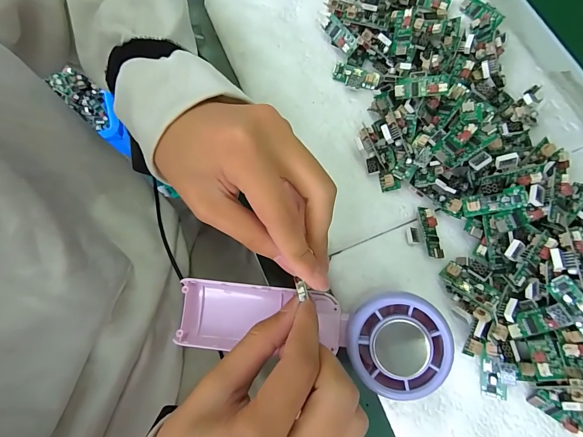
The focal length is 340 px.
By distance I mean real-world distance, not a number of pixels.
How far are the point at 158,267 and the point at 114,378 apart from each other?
9.8 centimetres

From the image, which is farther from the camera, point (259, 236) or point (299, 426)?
point (259, 236)

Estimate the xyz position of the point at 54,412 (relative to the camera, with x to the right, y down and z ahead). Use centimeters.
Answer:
(-17.0, 14.0, 24.6)

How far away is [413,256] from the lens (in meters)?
0.246

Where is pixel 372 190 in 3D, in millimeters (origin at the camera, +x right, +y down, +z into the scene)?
(64, -22, 260)

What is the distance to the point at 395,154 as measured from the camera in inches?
10.21

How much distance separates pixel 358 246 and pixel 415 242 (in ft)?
0.136

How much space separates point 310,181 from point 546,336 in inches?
7.07

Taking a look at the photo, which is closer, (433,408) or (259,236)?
(259,236)

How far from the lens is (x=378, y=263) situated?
0.249 metres

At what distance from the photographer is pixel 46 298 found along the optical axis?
225 mm

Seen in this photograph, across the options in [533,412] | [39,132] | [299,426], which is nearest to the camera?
[299,426]

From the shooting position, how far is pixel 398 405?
0.722 ft

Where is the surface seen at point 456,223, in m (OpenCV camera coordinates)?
(0.126, 0.004, 0.252)

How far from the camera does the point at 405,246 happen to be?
250 mm

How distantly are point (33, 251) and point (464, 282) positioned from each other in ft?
0.936

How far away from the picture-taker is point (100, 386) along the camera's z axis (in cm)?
27.3

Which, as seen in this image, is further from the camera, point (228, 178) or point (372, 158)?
point (372, 158)

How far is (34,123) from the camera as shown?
0.236 meters

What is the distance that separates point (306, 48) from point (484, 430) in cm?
32.2

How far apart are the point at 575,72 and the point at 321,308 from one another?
0.321 m

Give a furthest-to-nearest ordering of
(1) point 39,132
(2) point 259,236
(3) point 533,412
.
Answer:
(1) point 39,132 → (3) point 533,412 → (2) point 259,236

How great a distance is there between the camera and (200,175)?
190 mm
